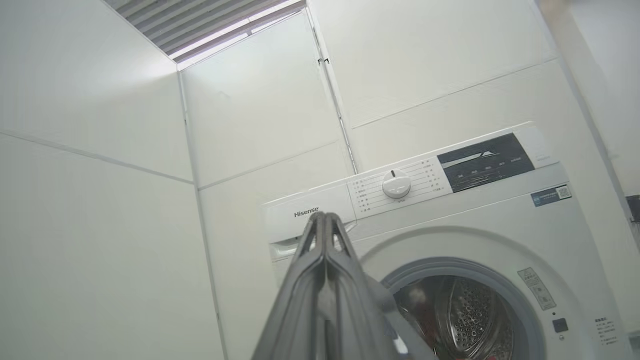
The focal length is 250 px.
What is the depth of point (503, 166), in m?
0.39
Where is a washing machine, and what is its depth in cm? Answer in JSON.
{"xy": [465, 224], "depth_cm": 38.8}
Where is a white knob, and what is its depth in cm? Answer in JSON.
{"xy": [396, 181], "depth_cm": 41.3}
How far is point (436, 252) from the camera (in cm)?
40.7
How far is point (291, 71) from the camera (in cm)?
105.8
